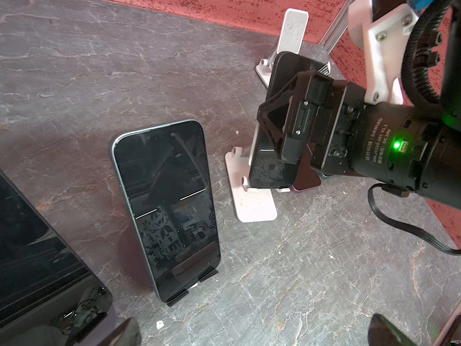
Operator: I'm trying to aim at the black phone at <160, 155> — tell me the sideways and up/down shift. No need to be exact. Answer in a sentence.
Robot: Move the gripper 7 cm left and 4 cm up.
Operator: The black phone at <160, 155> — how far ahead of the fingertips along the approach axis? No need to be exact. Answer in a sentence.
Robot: That'd be 10 cm.
